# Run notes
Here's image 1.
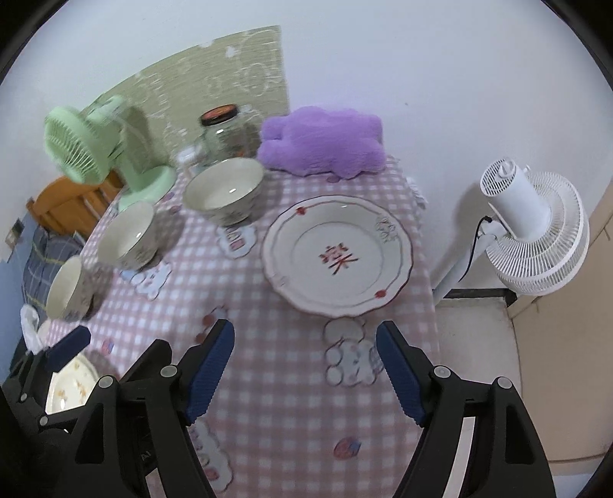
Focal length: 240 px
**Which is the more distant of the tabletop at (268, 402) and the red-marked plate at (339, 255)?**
The red-marked plate

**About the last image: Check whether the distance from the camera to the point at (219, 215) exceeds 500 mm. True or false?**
False

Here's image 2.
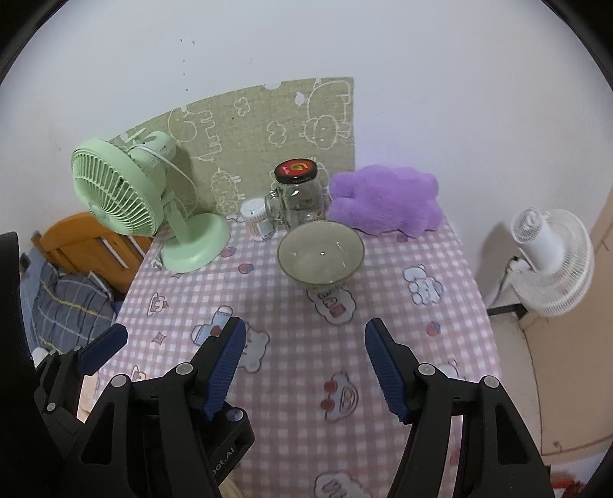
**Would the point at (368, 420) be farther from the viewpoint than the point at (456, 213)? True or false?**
False

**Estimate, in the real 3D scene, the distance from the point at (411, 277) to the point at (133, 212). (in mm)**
454 mm

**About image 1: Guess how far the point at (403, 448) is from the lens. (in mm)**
163 mm

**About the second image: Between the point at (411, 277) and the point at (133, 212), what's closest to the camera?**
The point at (133, 212)

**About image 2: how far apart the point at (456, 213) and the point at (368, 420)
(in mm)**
519 mm

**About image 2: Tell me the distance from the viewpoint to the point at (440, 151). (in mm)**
393 mm

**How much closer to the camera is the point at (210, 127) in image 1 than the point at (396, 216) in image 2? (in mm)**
76 mm

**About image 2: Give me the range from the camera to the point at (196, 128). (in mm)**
382 mm

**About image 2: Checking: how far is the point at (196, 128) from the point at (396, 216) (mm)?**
425 mm

